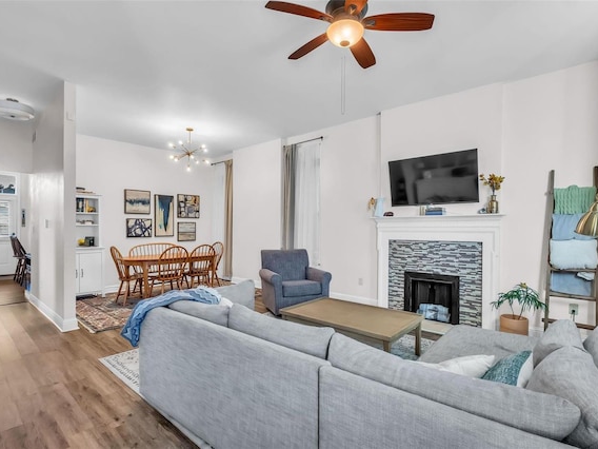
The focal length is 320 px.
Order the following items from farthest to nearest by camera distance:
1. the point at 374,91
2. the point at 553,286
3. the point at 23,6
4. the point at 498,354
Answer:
the point at 374,91 > the point at 553,286 > the point at 23,6 > the point at 498,354

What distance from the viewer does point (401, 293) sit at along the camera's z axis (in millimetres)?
4368

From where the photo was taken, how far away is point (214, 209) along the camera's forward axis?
7708mm

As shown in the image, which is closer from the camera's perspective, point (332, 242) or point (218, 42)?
point (218, 42)

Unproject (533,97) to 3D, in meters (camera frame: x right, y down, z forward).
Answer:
(2.61, -1.41, 3.45)

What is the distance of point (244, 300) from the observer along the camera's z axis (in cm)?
266

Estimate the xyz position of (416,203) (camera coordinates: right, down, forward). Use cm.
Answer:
(160, -28, 426)

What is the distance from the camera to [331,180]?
530 centimetres

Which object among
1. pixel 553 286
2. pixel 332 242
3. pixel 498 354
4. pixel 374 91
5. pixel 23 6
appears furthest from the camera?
pixel 332 242

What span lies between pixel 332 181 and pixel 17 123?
5.29 metres

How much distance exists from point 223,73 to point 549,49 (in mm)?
3217

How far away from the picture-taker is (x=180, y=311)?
2.05 meters

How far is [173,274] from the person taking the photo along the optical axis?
534 cm

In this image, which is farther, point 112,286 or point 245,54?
point 112,286

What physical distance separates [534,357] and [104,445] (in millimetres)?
2258

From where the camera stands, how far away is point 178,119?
496cm

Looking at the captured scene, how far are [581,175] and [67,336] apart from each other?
572 centimetres

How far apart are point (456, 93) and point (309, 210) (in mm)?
2870

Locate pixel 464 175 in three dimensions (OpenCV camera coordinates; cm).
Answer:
(203, -60, 381)

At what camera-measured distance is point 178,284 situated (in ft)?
19.6

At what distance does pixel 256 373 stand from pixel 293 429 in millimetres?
278

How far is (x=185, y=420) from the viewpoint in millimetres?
1847

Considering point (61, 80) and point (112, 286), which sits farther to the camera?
point (112, 286)
